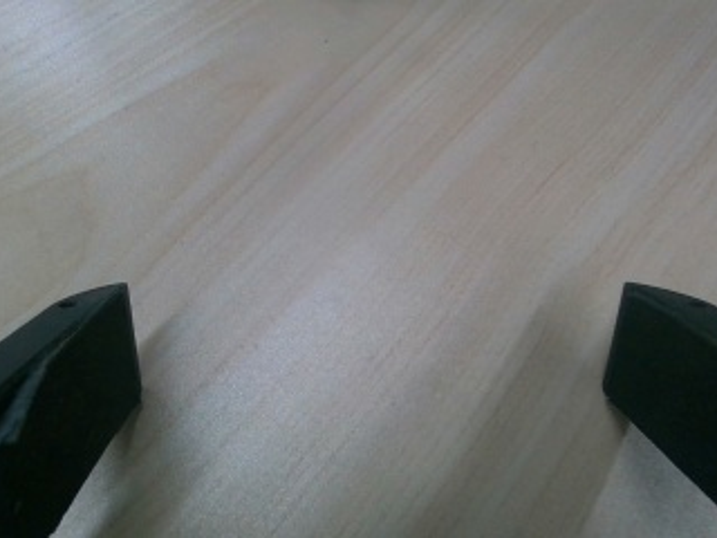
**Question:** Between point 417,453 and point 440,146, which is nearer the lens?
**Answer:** point 417,453

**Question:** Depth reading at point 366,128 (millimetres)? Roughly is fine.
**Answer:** 168 mm

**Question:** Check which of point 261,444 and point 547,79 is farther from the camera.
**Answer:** point 547,79

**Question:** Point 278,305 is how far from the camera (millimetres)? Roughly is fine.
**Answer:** 135 mm

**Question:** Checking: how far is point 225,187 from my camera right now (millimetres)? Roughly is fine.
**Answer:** 153 mm

